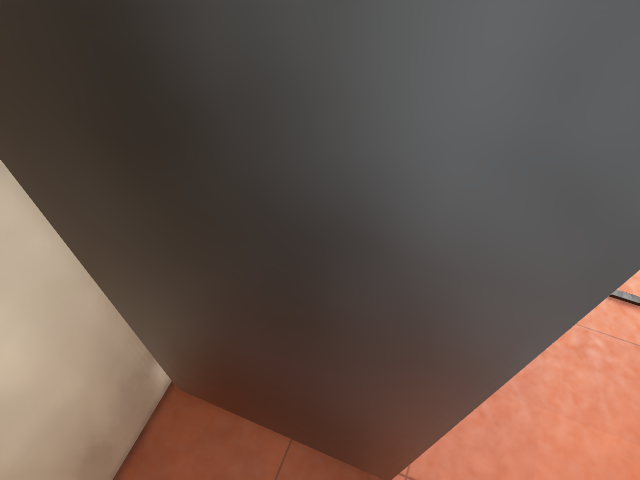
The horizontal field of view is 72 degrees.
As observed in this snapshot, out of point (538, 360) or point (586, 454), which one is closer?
point (586, 454)

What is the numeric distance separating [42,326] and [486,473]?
1.575 m

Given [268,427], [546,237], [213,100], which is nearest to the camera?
[546,237]

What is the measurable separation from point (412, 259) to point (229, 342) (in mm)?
641

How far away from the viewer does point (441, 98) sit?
0.340 meters

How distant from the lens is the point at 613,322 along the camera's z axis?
2033 millimetres

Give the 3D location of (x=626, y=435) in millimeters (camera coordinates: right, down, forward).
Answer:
(1219, 778, 1745)

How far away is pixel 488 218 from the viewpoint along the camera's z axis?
0.418 metres

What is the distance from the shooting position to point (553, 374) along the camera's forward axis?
6.173ft

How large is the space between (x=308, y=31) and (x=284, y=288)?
433 mm

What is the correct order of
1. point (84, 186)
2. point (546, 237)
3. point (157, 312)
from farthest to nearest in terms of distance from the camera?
point (157, 312), point (84, 186), point (546, 237)

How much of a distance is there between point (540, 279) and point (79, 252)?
0.886 meters

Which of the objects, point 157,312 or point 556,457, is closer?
point 157,312

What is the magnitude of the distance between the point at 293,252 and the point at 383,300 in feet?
0.464

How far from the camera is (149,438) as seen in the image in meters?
1.691

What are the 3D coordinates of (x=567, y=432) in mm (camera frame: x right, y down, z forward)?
(985, 766, 1746)

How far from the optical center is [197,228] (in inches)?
25.74

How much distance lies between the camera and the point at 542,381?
186.2cm

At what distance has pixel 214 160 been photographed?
20.09 inches

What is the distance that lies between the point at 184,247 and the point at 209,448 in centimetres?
125.2

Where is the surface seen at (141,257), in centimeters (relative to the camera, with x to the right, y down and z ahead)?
(-33.6, 3.3, 82.6)

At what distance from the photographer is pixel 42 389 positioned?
1.097 metres

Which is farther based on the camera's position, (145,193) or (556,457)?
(556,457)
